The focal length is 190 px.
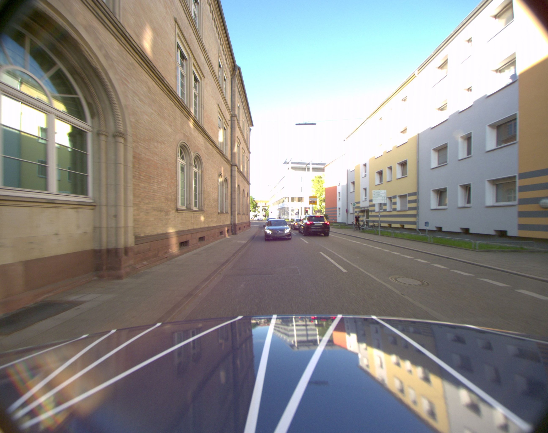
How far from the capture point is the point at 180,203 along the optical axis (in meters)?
8.45

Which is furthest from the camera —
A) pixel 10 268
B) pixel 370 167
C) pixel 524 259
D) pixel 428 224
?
pixel 370 167

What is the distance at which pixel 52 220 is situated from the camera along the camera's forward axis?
3609 mm

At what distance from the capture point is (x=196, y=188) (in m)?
9.69

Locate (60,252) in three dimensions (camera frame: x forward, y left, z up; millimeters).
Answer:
(3734, 4162, -652)

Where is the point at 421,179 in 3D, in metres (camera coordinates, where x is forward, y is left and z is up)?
(14.05, -10.65, 2.85)

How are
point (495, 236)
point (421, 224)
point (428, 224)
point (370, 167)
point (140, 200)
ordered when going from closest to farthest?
1. point (140, 200)
2. point (495, 236)
3. point (428, 224)
4. point (421, 224)
5. point (370, 167)

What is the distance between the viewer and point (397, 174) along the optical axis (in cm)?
1658

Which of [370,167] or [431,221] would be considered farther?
[370,167]

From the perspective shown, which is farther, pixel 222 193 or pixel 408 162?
pixel 408 162

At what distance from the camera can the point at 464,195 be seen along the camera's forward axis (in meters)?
11.1

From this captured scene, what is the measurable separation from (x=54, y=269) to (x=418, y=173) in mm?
18558

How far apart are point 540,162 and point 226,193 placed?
16.2 meters

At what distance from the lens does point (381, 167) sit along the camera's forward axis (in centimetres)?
1877

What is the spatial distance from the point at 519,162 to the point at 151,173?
1465 centimetres

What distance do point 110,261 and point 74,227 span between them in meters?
0.97

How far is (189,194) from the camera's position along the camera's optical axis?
8.42m

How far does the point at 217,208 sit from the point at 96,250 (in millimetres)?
8249

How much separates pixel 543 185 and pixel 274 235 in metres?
12.0

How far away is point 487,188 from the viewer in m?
9.68

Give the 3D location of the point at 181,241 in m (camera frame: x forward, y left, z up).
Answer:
(7.52, 3.64, -0.91)

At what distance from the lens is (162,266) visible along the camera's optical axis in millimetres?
6114
